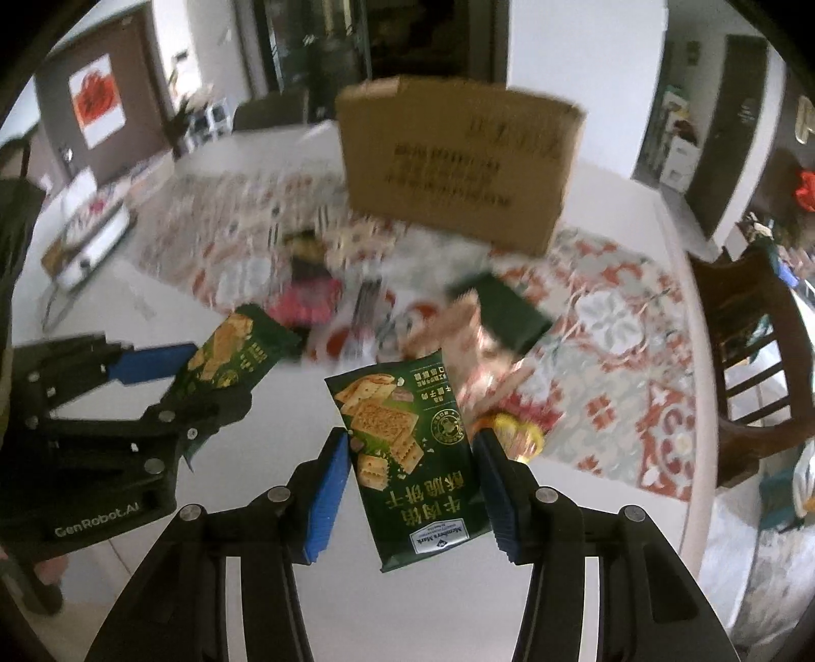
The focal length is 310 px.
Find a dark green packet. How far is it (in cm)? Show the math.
Pixel: (417, 476)
Edges: (356, 475), (468, 442)
Size in the image = sqrt((468 - 356)**2 + (475 - 442)**2) = 117 px
True size ~ 4.0 cm
Distance from the camera = focal length * true size / size in the image = 310 * 4.0 / 117 = 10.6 cm
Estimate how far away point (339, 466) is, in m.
0.094
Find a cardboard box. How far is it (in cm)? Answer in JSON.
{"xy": [473, 159], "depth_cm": 23.3}
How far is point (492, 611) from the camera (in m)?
0.135
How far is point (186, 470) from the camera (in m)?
0.187
